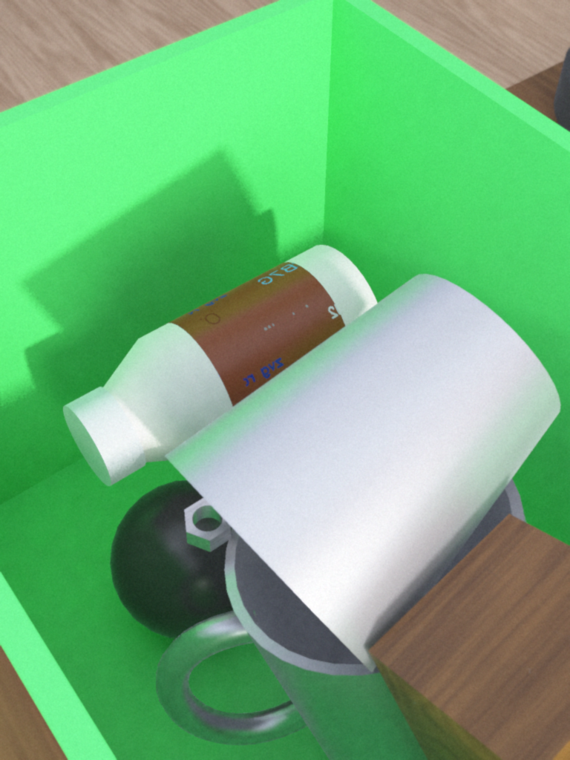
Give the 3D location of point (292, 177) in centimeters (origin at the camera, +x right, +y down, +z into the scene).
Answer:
(0.3, -7.9, 36.8)

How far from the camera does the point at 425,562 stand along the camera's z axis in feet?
0.716

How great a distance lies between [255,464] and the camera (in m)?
0.212

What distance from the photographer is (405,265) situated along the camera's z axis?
0.363 m

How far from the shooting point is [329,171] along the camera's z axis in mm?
376

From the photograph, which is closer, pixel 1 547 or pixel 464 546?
pixel 464 546

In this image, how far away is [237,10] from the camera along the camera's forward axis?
2139mm

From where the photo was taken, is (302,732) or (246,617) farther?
(302,732)

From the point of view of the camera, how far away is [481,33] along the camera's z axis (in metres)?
2.079

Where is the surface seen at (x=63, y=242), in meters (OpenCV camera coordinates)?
(-0.074, -0.046, 0.316)

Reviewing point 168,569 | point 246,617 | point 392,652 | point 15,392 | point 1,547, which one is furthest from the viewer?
point 1,547

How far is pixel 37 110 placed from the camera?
0.910ft

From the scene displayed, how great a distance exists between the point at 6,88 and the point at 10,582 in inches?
70.51

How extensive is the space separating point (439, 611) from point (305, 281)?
14.2cm

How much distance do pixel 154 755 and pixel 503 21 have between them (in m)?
2.080

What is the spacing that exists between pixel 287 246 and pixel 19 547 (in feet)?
0.537

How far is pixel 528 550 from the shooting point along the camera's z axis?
0.216m
